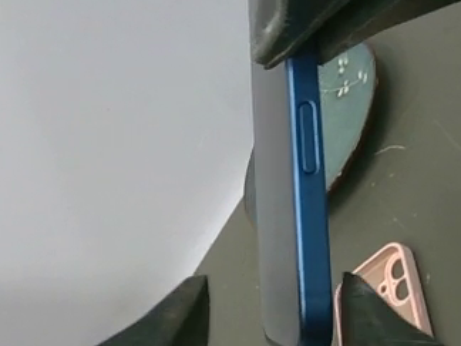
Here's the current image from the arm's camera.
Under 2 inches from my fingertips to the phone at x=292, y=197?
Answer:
yes
